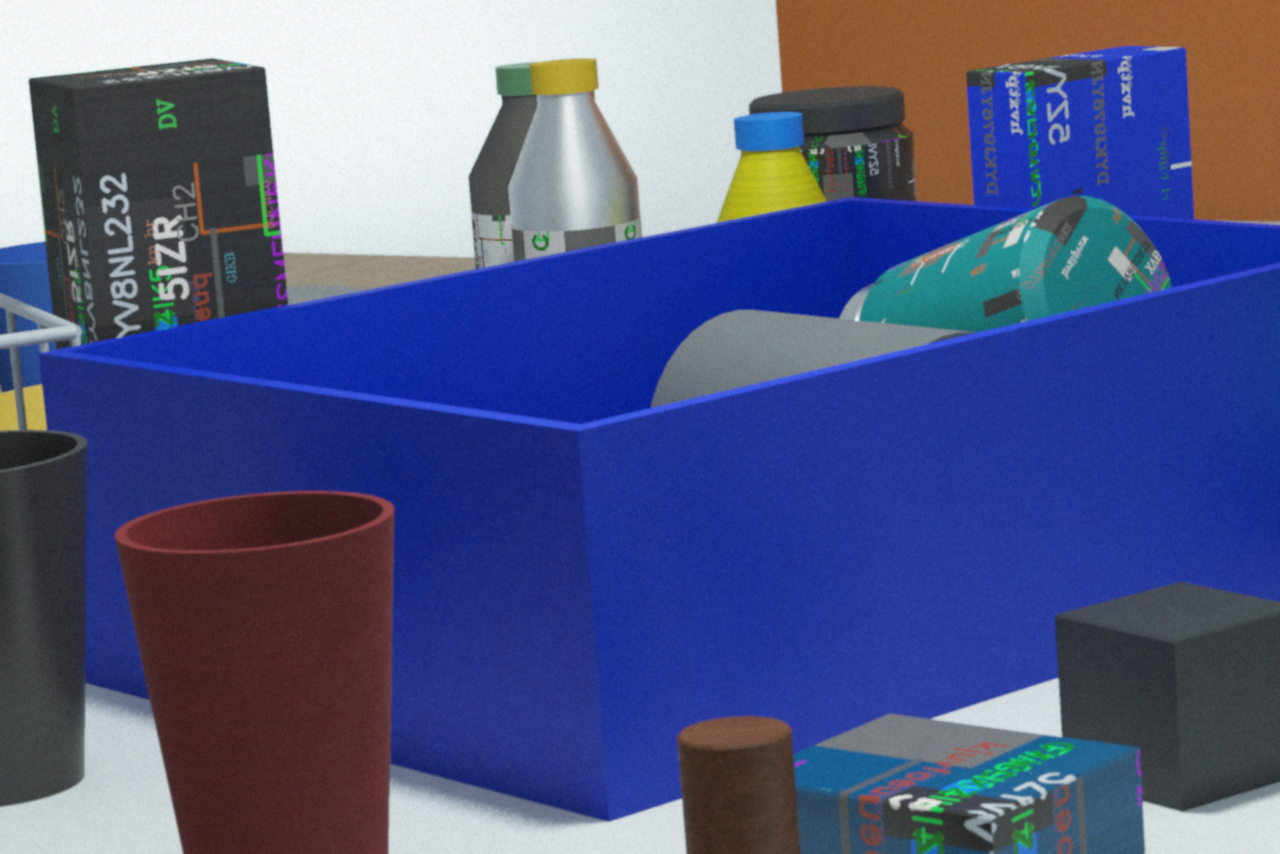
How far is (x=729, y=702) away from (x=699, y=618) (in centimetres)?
3.0

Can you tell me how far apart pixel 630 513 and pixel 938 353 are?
0.135 metres

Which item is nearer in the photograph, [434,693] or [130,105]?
[434,693]

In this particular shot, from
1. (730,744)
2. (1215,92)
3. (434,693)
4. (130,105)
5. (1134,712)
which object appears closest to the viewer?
(730,744)

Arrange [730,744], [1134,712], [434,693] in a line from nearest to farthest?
[730,744], [1134,712], [434,693]

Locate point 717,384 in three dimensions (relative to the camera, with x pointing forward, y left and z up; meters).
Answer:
(1.326, -0.028, 0.015)

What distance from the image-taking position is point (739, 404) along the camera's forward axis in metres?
1.141

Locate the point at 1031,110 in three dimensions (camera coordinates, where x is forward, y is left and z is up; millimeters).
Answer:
(1536, -161, 130)

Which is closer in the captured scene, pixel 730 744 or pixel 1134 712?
pixel 730 744

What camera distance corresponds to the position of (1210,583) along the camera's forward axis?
4.241 feet

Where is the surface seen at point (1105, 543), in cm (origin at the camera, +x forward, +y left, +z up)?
(125.5, -15.6, -3.9)

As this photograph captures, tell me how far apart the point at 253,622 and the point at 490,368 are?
0.450m

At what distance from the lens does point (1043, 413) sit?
1230 mm

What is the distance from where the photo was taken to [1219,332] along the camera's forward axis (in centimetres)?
128.4

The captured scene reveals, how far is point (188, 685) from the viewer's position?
1.020 meters

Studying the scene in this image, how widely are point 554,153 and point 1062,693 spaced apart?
0.586 m

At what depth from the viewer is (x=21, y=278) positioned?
1721 millimetres

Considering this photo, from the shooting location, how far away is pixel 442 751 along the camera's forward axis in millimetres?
1181

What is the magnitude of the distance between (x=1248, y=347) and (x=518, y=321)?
0.306 m

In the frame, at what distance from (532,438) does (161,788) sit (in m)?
0.183

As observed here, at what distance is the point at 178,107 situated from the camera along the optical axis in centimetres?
137.6

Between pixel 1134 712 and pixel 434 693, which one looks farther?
pixel 434 693

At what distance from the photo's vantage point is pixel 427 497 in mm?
1163
